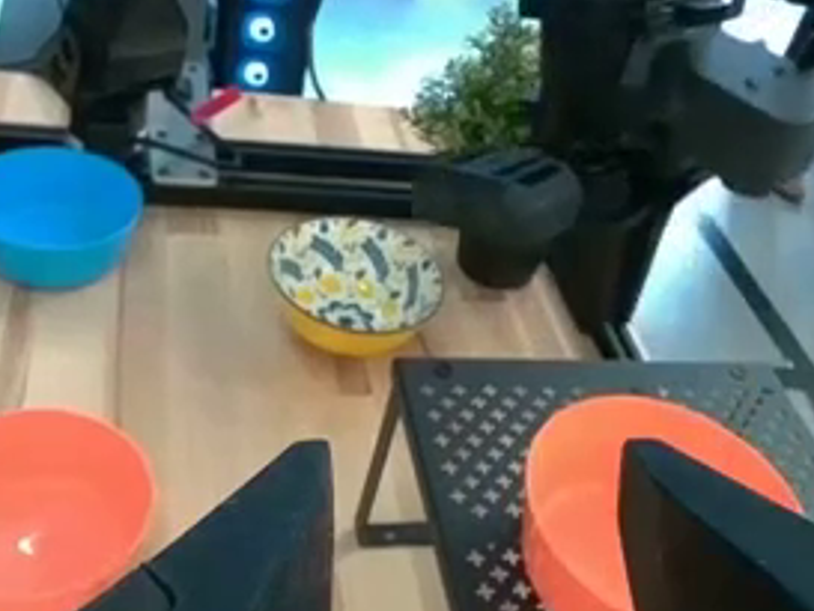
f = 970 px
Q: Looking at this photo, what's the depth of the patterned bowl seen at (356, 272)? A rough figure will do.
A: approximately 70 cm
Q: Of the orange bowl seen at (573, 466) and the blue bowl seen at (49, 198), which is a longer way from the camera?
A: the blue bowl
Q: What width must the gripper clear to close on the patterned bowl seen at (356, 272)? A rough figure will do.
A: approximately 12 cm
